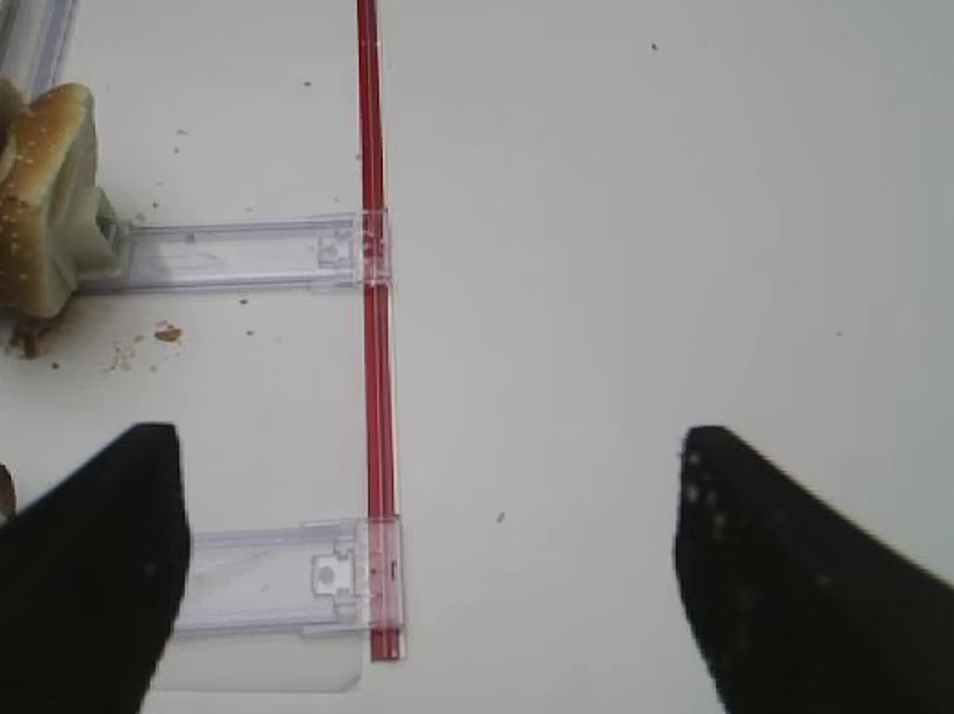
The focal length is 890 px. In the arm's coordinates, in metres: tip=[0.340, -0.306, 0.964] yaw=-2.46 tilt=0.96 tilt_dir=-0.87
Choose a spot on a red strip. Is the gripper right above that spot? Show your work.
Red strip: at (378, 365)
Spot straight below the gripper: (445, 702)
Error right in the image ≈ -0.026 m
Error up in the image ≈ 0.124 m
Image right, in the arm's axes = (cos(yaw), sin(yaw)) = (cos(-2.46), sin(-2.46)) = (-0.777, -0.630)
Image up, in the arm's axes = (-sin(yaw), cos(yaw)) = (0.630, -0.777)
Move = error right × image right + error up × image up = -0.026 × (-0.777, -0.630) + 0.124 × (0.630, -0.777) = (0.098, -0.080) m
New position = tip + move = (0.340, -0.306) + (0.098, -0.080) = (0.438, -0.386) m
Distance to move = √(0.098² + (-0.080)²) = 0.127 m
Lined up (within 0.02 m)? 0.127 ≥ 0.02, so no
